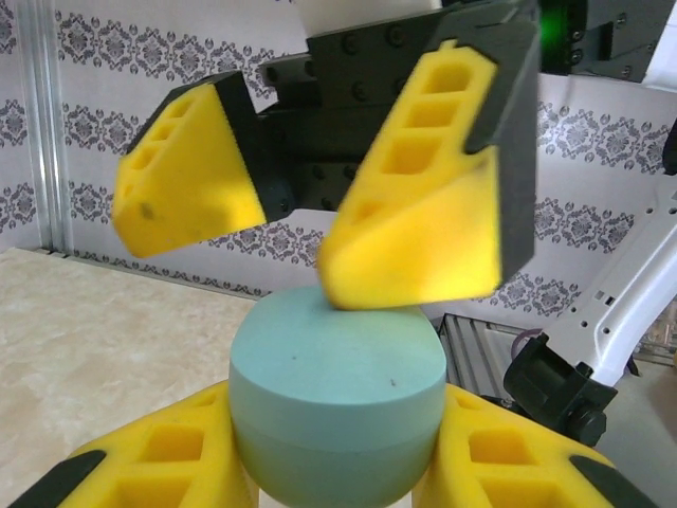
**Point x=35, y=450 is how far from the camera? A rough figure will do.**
~38 centimetres.

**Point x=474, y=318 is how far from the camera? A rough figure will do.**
~74 centimetres.

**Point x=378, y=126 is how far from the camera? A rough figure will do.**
~15 centimetres.

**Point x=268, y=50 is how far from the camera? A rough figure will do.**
~61 centimetres.

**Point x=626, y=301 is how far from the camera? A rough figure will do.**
~36 centimetres.

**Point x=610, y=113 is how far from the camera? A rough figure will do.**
~60 centimetres.

